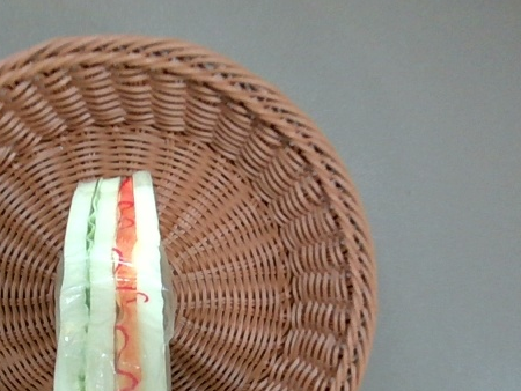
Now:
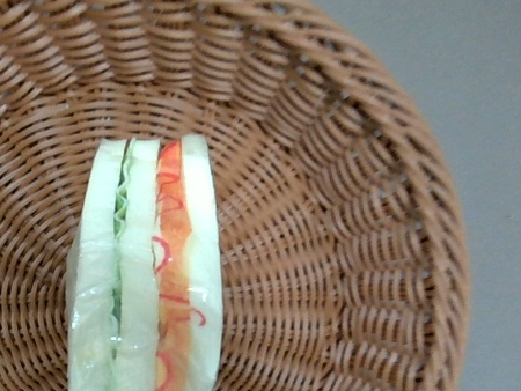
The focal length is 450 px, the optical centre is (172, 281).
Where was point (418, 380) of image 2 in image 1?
[347, 321]
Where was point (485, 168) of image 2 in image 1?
[387, 158]
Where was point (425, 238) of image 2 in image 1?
[336, 216]
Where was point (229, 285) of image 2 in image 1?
[201, 269]
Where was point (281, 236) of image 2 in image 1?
[236, 227]
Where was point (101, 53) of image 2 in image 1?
[84, 107]
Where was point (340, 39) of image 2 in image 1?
[255, 83]
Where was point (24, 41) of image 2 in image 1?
[27, 105]
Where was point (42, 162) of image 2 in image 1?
[47, 192]
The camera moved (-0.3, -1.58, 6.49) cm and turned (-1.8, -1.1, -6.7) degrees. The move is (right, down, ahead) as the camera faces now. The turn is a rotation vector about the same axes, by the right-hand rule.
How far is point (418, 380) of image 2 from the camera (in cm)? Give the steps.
In image 1: (347, 321)
Lens distortion: small
Corrected for the turn = (347, 321) rotated by (1.8, 1.1, 6.7) degrees = (351, 328)
Disparity in x = 351 - 418 = -67 px
Pixels from centre = 351 - 172 = 179 px
Depth = (focal length · move right - pixels from centre · move ahead) / disparity = (450 · (-0.3) - 179 · 6.49) / (-67) = (-135 - 1161.71) / (-67) = -1296.71 / (-67) = 19.4 cm
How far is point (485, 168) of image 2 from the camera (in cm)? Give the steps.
In image 1: (387, 158)
Lens distortion: small
Corrected for the turn = (387, 158) rotated by (1.8, 1.1, 6.7) degrees = (414, 168)
Disparity in x = 414 - 485 = -71 px
Pixels from centre = 414 - 172 = 242 px
Depth = (focal length · move right - pixels from centre · move ahead) / disparity = (450 · (-0.3) - 242 · 6.49) / (-71) = (-135 - 1570.58) / (-71) = -1705.58 / (-71) = 24.0 cm
